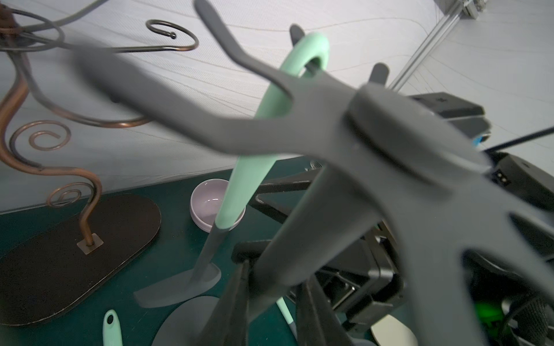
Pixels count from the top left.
Of the point at (137, 156) and the point at (433, 25), the one sitting further away is the point at (433, 25).
The point at (464, 56) lies at roughly 22.8 inches from the camera.
The distance between the lens and the point at (43, 315) is 9.8 inches.
Of the two, the point at (170, 195) and the point at (122, 249), the farther is the point at (170, 195).
The 3D distance between the point at (122, 249) and the point at (170, 195) comes to 5.3 inches.
Along the camera's viewing axis, the point at (314, 28) is 15.4 inches out.
